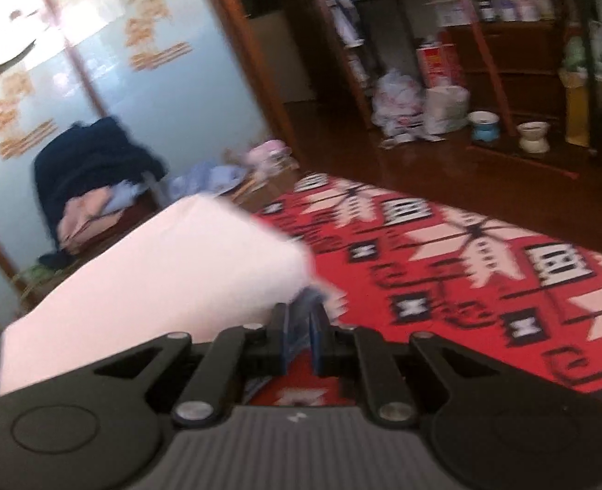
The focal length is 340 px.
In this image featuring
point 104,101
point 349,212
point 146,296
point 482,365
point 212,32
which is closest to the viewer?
point 482,365

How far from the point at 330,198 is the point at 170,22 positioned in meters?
1.349

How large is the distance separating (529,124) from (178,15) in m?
1.502

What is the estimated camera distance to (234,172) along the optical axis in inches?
53.81

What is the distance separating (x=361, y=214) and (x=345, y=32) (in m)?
1.525

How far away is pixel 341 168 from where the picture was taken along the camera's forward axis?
5.121 ft

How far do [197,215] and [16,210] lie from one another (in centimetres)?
134.8

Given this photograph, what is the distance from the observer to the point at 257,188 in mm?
1249

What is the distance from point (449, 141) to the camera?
1394 mm

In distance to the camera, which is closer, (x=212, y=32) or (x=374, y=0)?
(x=212, y=32)

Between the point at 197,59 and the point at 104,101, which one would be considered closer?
the point at 104,101

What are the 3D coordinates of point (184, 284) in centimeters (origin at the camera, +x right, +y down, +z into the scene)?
(-5.9, 2.0, 16.7)

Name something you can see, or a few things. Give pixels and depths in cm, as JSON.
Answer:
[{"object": "white garment", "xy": [170, 276], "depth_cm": 17.4}]

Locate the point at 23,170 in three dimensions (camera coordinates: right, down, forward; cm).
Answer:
(-109.1, -27.5, 100.1)

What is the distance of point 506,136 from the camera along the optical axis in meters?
1.177

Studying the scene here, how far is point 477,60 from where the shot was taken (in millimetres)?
1098

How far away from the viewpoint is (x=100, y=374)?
2.58 inches

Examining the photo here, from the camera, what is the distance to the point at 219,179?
1.305 metres
